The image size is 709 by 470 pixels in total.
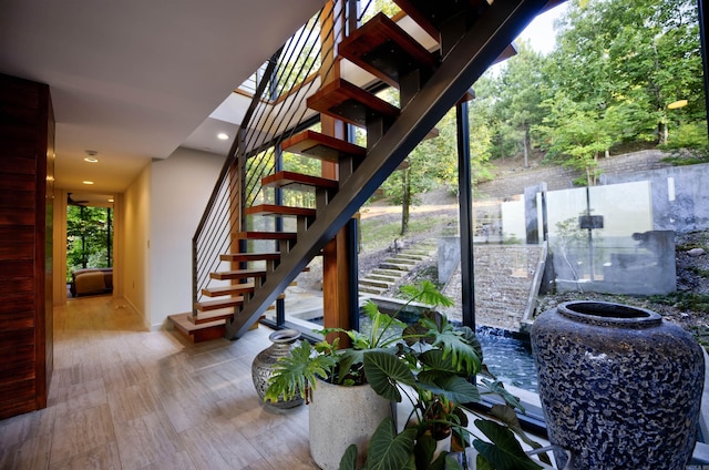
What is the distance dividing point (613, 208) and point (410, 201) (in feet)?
4.04

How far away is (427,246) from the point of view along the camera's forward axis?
2262mm

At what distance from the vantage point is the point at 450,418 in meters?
1.41

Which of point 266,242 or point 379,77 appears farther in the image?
point 266,242

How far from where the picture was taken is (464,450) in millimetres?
1213

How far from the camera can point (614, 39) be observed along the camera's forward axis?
1494 mm

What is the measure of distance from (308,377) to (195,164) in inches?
154

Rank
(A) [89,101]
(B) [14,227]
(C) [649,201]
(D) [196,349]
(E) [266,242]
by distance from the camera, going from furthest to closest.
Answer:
(E) [266,242]
(D) [196,349]
(A) [89,101]
(B) [14,227]
(C) [649,201]

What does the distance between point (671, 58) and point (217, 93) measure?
8.97 ft

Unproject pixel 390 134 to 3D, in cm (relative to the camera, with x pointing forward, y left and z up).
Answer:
(158, -19, 53)

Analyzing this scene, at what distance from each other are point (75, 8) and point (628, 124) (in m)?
2.79

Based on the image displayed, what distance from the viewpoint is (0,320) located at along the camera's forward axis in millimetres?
1985

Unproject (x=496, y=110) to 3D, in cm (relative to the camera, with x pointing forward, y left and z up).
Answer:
(192, -91, 79)

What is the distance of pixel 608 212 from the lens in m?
1.51

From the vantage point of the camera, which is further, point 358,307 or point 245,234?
point 358,307

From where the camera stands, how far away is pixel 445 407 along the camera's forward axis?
56.3 inches

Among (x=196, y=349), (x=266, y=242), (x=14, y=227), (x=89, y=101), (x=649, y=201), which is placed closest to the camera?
(x=649, y=201)

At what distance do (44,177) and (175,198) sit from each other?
1.96m

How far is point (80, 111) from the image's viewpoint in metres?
2.59

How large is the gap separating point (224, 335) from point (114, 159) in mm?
2772

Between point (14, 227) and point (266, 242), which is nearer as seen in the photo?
point (14, 227)

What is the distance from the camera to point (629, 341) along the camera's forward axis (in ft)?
3.06

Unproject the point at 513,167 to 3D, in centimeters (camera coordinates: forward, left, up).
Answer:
(186, -98, 41)
